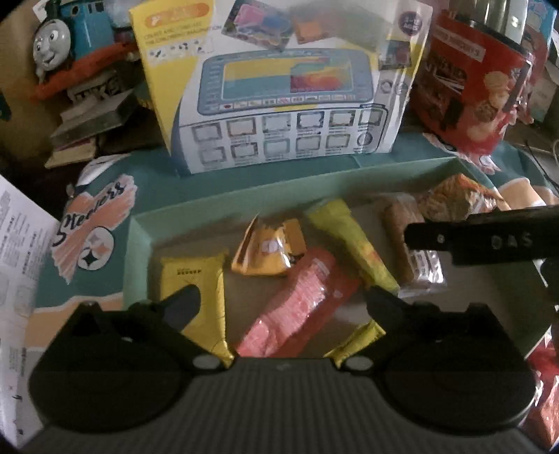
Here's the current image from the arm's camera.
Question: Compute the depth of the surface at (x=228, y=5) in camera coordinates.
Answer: 17 cm

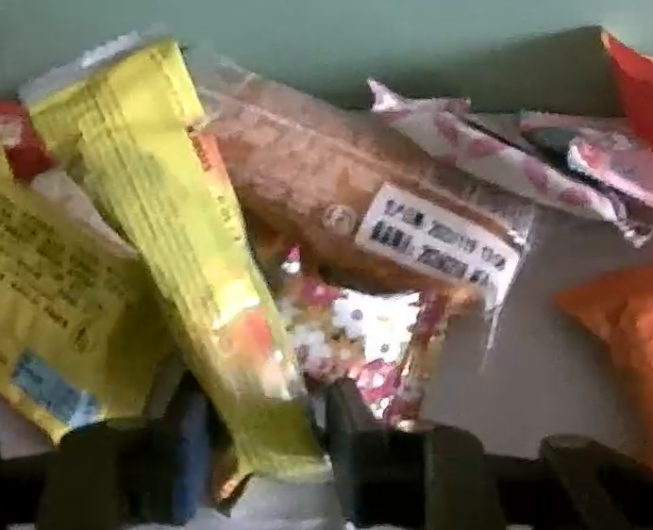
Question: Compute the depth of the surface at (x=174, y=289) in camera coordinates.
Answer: 12 cm

